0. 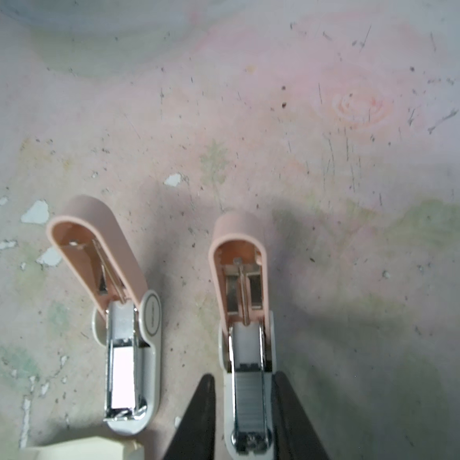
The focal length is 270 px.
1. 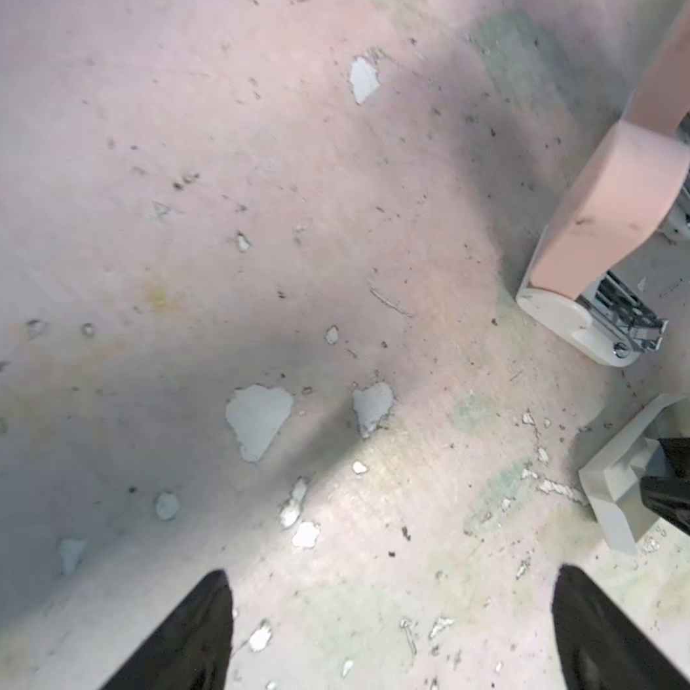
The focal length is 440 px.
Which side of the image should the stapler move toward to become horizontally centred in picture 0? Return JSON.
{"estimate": "right"}
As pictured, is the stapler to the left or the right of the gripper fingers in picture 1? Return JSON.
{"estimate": "right"}
